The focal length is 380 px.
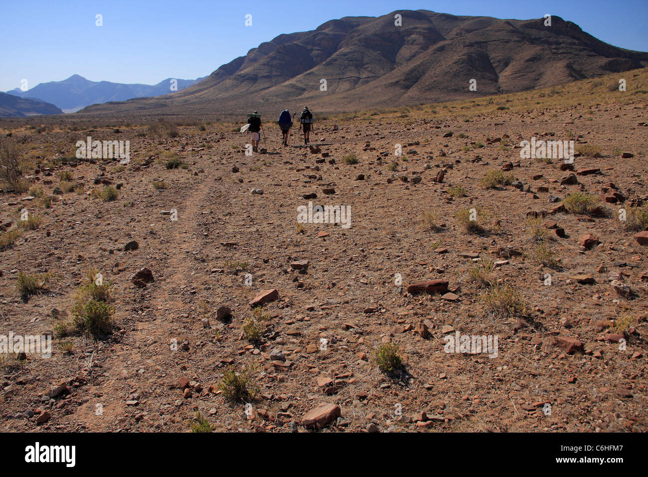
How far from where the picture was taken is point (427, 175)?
11.1 metres

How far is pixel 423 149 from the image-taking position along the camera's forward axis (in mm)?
15062

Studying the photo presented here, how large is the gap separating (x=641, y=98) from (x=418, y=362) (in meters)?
23.7

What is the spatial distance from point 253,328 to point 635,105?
74.1 ft

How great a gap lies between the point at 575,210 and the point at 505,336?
4.26m

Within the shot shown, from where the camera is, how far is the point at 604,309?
4285 mm

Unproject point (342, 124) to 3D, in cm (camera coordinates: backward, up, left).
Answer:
(-2881, 869, -139)

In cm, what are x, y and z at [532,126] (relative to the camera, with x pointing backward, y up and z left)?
(-1748, 518, -963)

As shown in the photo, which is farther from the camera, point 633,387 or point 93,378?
point 93,378

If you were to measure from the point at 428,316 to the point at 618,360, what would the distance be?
1.89m

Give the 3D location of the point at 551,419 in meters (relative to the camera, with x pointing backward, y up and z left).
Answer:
(-3.04, -1.45, -1.83)

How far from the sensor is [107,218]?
372 inches

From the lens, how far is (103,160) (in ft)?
59.2

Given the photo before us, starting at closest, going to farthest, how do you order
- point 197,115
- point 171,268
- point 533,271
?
1. point 533,271
2. point 171,268
3. point 197,115

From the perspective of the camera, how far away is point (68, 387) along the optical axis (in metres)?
3.82

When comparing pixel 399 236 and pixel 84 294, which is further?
pixel 399 236

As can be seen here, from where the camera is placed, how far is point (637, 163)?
945cm

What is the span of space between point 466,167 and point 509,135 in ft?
18.9

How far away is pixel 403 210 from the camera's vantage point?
335 inches

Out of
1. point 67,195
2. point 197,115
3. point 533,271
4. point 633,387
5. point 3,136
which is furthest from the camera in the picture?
point 197,115

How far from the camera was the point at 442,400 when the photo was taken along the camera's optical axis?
11.2 ft

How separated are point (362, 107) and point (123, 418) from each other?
67896mm

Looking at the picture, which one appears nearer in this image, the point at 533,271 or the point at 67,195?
the point at 533,271
